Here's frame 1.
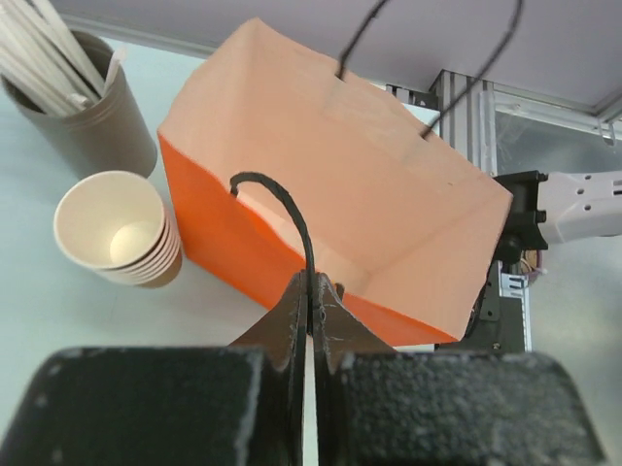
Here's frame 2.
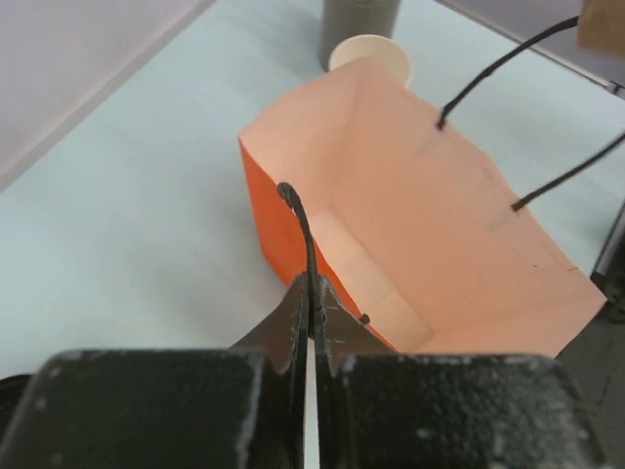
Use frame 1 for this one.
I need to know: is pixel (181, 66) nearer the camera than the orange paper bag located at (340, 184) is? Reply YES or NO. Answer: NO
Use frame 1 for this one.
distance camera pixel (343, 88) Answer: 283 mm
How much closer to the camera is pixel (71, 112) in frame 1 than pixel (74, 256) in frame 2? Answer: 87 mm
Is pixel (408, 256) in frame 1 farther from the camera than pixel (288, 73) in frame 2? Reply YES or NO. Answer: NO
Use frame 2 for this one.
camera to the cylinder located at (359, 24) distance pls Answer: 482 mm
